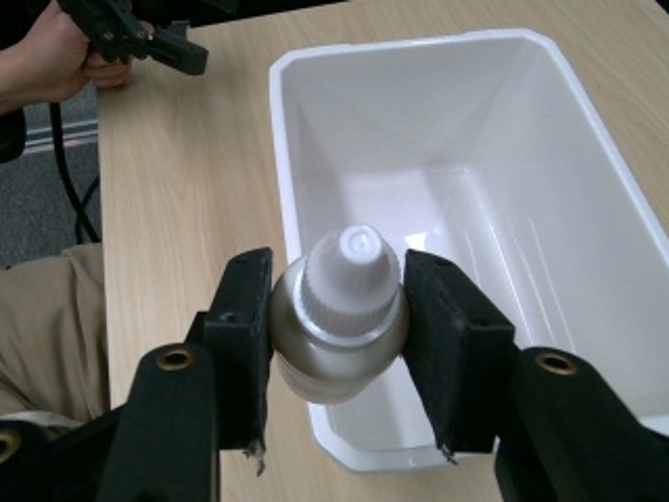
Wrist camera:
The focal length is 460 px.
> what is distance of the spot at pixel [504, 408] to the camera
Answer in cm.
7.6
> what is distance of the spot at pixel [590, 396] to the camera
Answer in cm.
6.5
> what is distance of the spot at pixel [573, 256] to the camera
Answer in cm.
29.5
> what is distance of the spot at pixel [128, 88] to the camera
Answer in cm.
43.1
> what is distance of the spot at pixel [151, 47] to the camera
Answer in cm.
31.0
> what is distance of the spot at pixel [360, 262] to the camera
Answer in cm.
7.7
